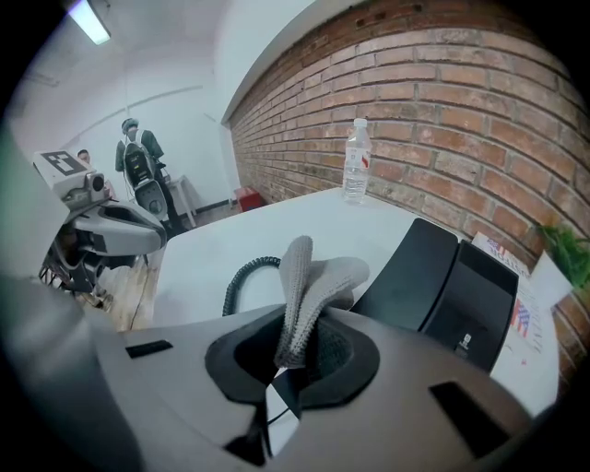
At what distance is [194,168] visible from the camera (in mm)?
1873

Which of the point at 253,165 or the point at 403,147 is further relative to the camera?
the point at 253,165

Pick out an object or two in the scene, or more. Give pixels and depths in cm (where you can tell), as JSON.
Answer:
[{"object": "water bottle", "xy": [357, 162]}, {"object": "grey cloth", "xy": [309, 286], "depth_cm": 9.7}, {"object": "white table", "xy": [268, 227], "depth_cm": 30.5}, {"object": "black telephone", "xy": [443, 286]}, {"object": "brick wall", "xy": [443, 100]}]

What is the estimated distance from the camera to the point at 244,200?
1.23 meters

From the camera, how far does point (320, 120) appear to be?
1.588 feet

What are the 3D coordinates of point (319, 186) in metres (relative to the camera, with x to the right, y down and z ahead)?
(0.108, -0.238, 0.655)

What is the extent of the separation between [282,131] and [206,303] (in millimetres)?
923

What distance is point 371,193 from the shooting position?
43.9 centimetres

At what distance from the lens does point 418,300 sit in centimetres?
7.4

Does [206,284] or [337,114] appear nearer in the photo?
[206,284]

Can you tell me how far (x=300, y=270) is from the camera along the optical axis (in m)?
0.11

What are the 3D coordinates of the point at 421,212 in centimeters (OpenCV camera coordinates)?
(35.3, -6.5, 31.5)

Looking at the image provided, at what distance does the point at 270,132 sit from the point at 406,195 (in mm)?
943

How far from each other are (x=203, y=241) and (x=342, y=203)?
0.38 metres

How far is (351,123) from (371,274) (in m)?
0.49

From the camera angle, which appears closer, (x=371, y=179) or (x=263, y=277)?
(x=263, y=277)

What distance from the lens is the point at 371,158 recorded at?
385 millimetres

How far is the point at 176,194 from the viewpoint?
6.128ft
